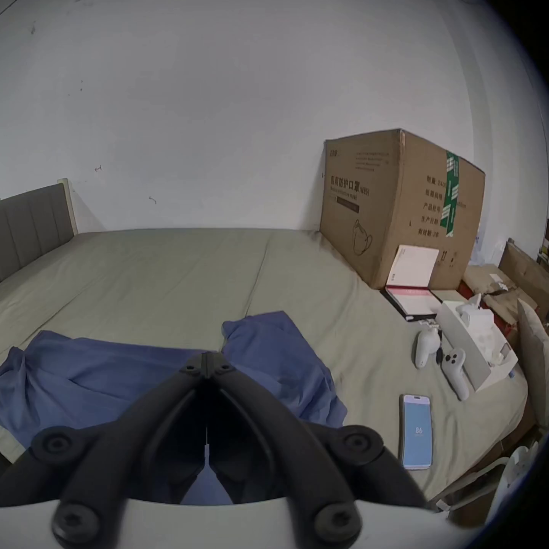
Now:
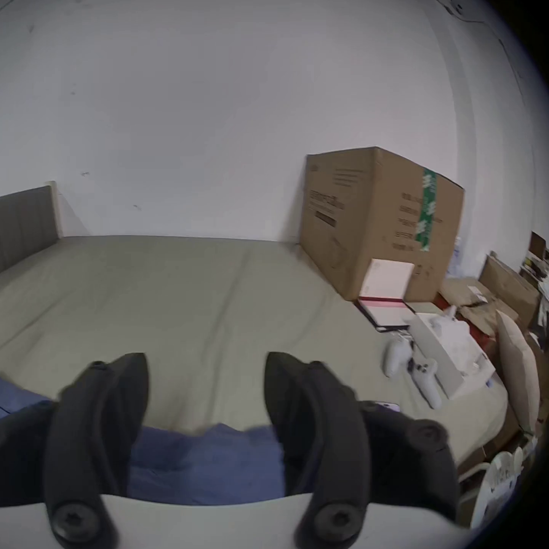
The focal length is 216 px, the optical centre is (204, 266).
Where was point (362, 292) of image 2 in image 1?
[389, 280]
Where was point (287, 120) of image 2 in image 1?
[302, 104]
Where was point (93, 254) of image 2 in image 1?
[109, 249]
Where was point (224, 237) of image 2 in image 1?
[243, 227]
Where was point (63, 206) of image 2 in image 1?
[77, 202]
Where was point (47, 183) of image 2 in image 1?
[59, 181]
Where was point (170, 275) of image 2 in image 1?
[191, 267]
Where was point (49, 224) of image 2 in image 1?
[63, 222]
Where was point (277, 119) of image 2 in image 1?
[291, 104]
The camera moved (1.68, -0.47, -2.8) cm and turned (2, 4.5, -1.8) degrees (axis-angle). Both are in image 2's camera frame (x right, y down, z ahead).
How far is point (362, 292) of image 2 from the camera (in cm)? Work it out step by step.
Match in image 1: (389, 280)
Lens distortion: too large to triangulate
Depth by eye ≈ 59.6 cm
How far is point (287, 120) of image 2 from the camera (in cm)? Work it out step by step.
Match in image 1: (302, 104)
Lens distortion: too large to triangulate
Depth by eye ≈ 89.9 cm
